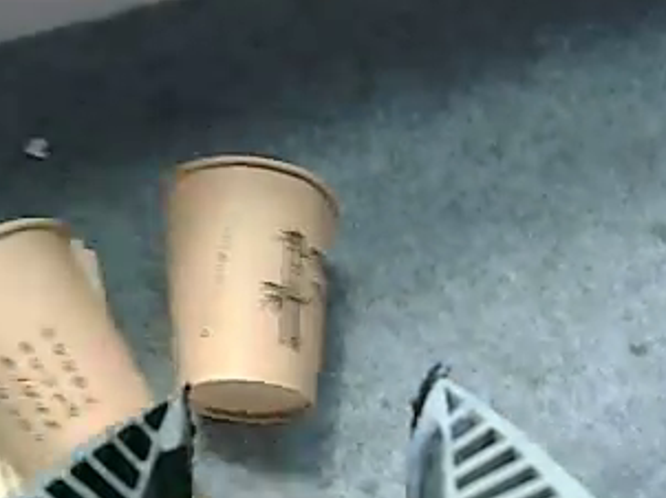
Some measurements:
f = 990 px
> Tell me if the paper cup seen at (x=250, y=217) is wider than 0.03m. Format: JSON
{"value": true}
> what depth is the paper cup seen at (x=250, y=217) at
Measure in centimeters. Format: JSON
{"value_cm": 39.2}
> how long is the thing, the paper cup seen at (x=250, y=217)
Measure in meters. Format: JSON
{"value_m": 0.107}
